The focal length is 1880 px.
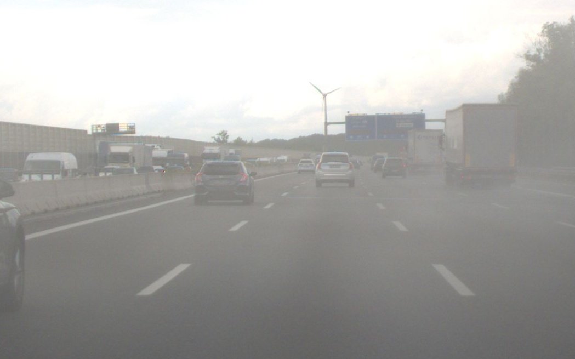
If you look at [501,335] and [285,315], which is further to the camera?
[285,315]

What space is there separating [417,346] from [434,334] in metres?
0.71

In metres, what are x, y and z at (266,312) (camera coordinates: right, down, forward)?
(-0.20, 1.26, 17.99)

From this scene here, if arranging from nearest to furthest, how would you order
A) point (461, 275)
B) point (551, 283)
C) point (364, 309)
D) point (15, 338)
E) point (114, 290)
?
point (15, 338), point (364, 309), point (114, 290), point (551, 283), point (461, 275)

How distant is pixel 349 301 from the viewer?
19.2 meters

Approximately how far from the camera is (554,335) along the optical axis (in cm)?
1568

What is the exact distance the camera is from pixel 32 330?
1634cm

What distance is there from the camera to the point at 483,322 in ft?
55.7

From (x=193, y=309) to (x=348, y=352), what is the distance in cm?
412

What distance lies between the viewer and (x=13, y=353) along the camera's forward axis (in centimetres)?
1433

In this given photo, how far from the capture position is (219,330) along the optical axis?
53.2 feet

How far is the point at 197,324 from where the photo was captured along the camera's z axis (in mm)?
16676

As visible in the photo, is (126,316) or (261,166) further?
(261,166)

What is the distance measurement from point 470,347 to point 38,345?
340cm

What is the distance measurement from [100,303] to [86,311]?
0.89 meters

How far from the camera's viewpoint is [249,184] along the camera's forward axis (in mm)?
57576

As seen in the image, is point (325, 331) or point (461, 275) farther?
point (461, 275)

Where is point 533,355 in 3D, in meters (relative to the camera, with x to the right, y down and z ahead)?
(1.85, 1.33, 14.13)

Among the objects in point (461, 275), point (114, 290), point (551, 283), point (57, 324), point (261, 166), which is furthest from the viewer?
point (261, 166)

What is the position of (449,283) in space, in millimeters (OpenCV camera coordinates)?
(1914, 1217, 22185)

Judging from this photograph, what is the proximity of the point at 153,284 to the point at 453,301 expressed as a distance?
4248 mm

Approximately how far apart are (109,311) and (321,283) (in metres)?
4.29

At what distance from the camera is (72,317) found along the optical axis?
17.4 metres
